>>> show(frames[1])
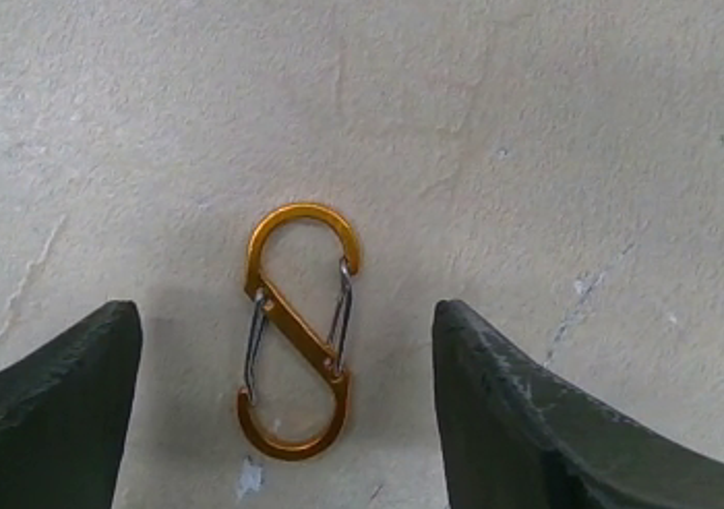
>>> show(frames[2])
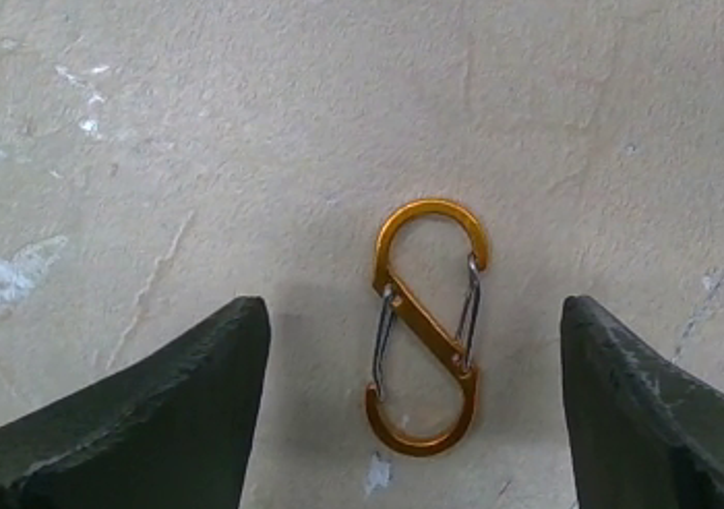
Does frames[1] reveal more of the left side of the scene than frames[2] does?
no
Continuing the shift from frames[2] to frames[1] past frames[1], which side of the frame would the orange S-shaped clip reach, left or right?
left
